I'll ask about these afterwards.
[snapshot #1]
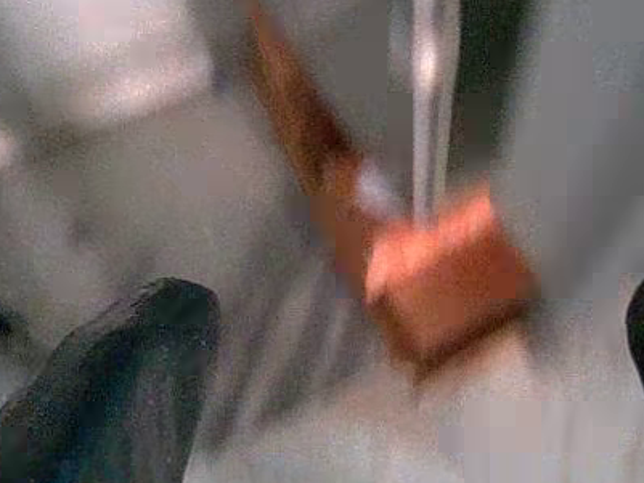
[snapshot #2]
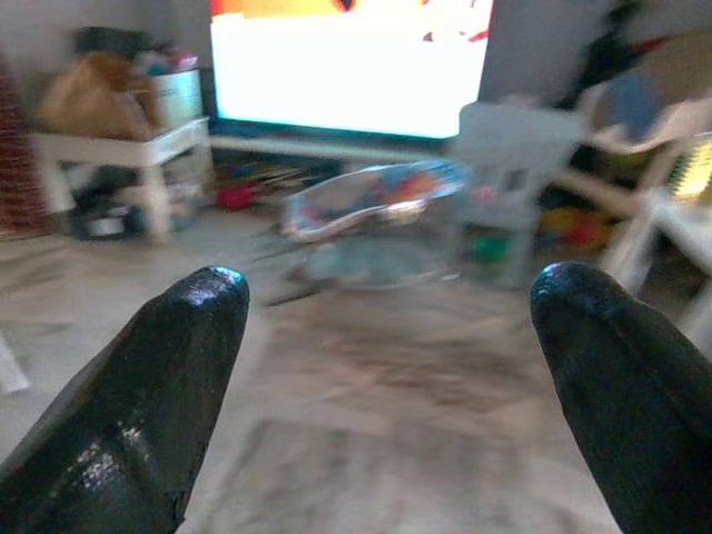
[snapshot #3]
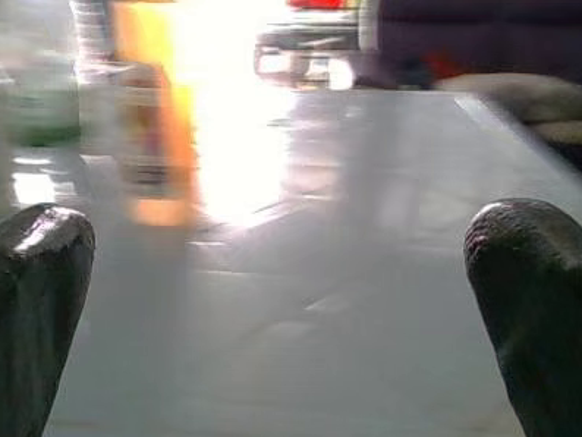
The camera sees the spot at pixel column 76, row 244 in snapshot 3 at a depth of 9.0 cm.
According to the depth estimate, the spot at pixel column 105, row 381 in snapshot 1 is 7.1 cm from the camera.
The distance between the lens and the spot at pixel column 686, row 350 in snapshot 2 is 6.6 cm.
